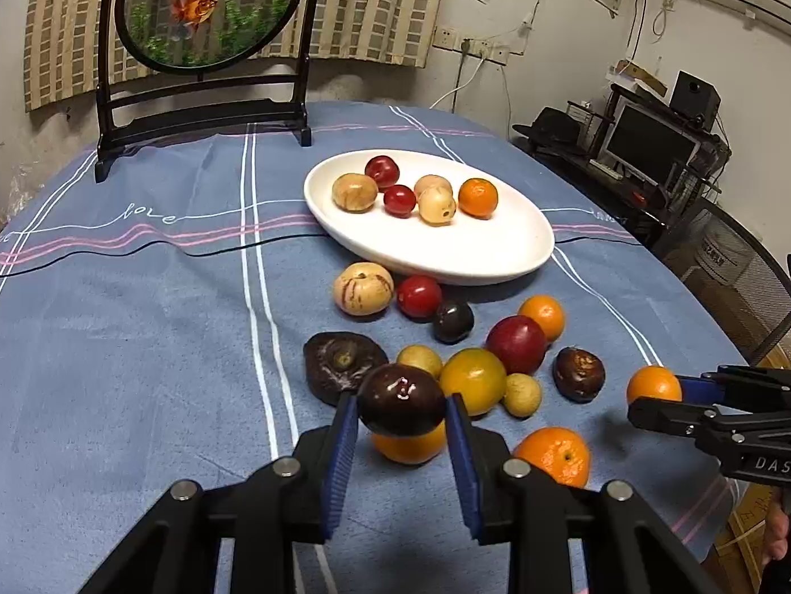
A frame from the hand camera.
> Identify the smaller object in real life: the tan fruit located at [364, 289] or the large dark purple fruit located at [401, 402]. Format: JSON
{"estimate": "large dark purple fruit"}
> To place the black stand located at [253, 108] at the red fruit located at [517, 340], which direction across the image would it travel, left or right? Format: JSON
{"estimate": "right"}
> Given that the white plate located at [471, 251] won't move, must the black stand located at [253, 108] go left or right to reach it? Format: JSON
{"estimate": "right"}
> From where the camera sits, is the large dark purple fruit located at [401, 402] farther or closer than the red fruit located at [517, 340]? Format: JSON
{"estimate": "closer"}
